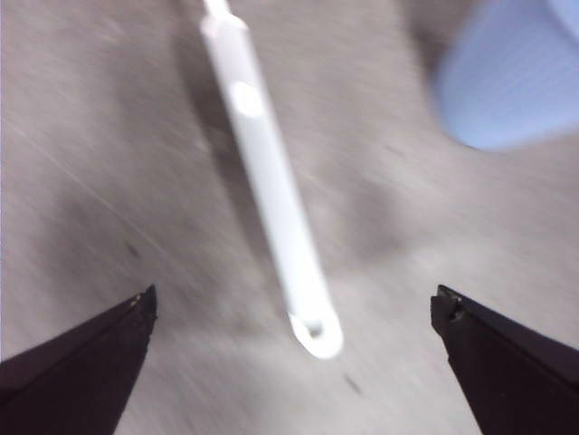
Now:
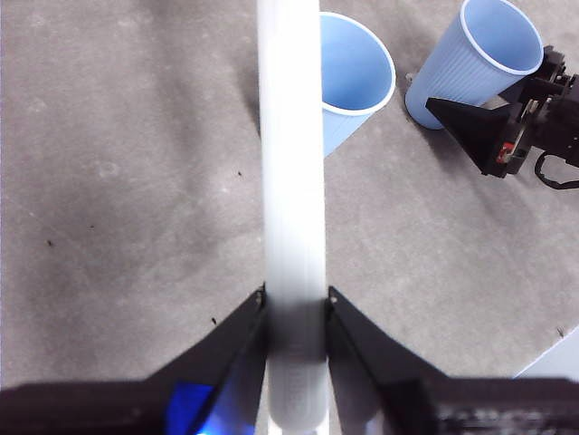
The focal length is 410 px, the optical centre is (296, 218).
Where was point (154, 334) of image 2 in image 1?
[267, 392]
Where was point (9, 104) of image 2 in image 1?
[81, 33]
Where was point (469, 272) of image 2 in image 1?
out of view
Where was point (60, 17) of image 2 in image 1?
out of view
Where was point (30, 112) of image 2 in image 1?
[109, 46]
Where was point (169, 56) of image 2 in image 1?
out of view
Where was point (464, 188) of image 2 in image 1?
out of view
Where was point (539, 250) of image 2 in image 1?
out of view
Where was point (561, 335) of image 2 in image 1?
out of view
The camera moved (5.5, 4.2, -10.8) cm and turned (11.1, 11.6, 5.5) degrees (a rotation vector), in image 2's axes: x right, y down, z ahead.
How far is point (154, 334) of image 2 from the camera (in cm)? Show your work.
Match in image 1: (267, 392)
Lens distortion: small
Corrected for the turn = (267, 392) rotated by (-11.1, -11.6, -5.5) degrees = (197, 511)
Parallax in y = 511 - 334 = 177 px
Pixels from centre = 511 - 218 = 293 px
Depth = (focal length * move down - pixels from centre * move ahead) / parallax = (410 * 4.2 - 293 * (-10.8)) / 177 = (1722 - (-3164.4)) / 177 = 4886.4 / 177 = 27.6 cm
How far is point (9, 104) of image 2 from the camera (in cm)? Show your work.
Match in image 1: (81, 33)
Lens distortion: small
Corrected for the turn = (81, 33) rotated by (-11.1, -11.6, -5.5) degrees = (-35, 130)
Parallax in x = -35 - 9 = -44 px
Pixels from centre = -35 - 296 = -331 px
Depth = (focal length * move right - pixels from centre * move ahead) / parallax = (410 * 5.5 - (-331) * (-10.8)) / (-44) = (2255 - 3574.8) / (-44) = -1319.8 / (-44) = 30.0 cm
